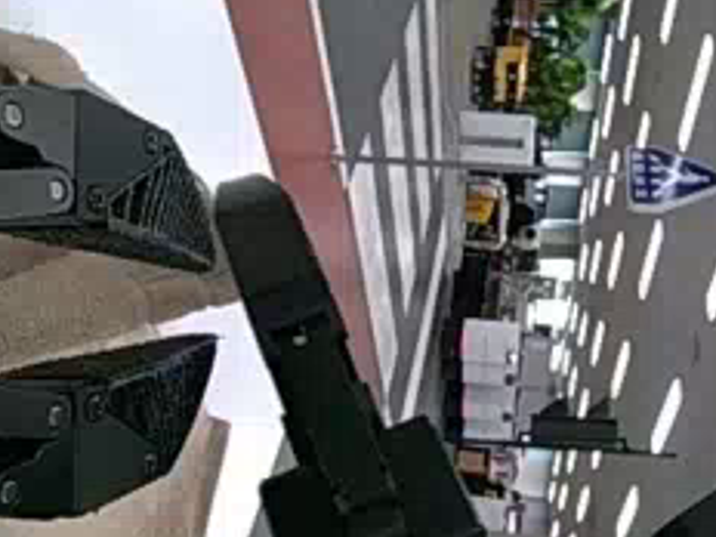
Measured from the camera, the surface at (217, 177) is 0.58m away.
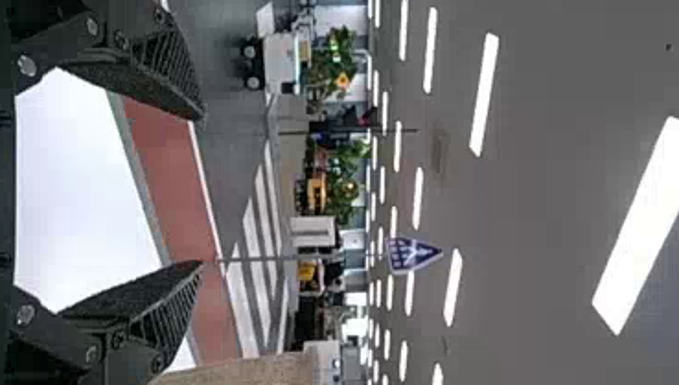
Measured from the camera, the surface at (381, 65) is 11.34m away.
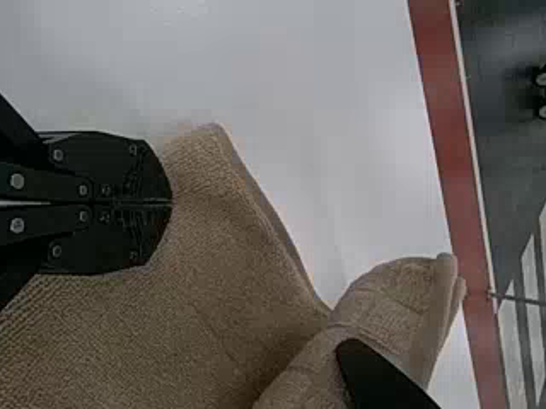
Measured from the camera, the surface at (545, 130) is 4.70m away.
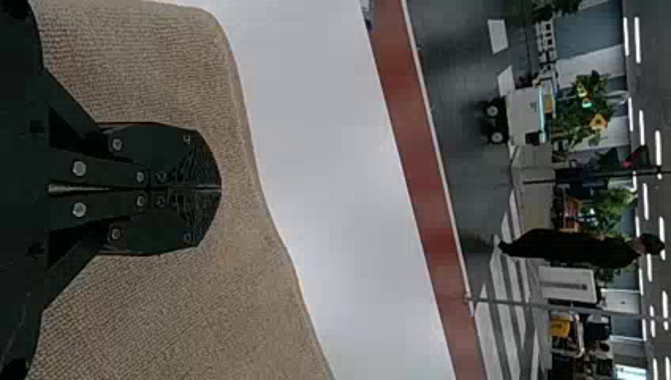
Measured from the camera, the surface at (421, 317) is 0.50m away.
